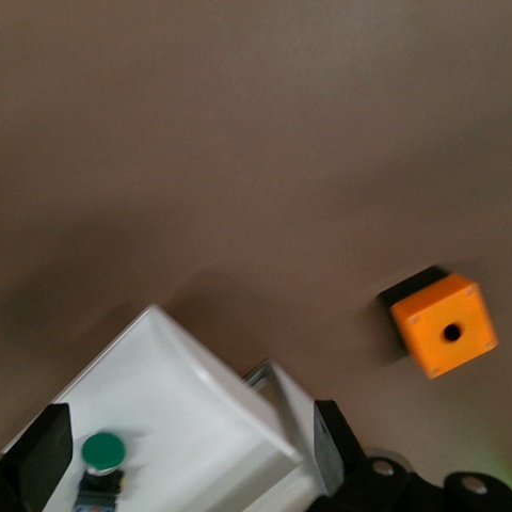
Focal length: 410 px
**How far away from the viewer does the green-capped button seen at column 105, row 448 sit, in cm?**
In this image, the depth of the green-capped button seen at column 105, row 448 is roughly 37.1 cm.

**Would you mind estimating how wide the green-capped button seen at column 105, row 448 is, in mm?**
A gripper closing on the green-capped button seen at column 105, row 448 needs an opening of about 38 mm.

